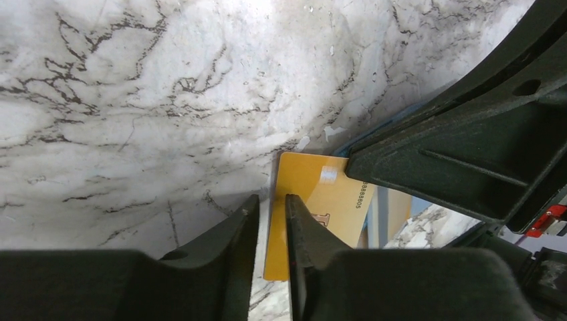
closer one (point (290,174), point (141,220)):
point (141,220)
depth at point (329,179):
6 inches
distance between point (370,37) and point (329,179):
3 inches
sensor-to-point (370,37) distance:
6 inches
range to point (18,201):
4 inches
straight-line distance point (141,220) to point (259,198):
2 inches
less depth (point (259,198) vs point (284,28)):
point (284,28)
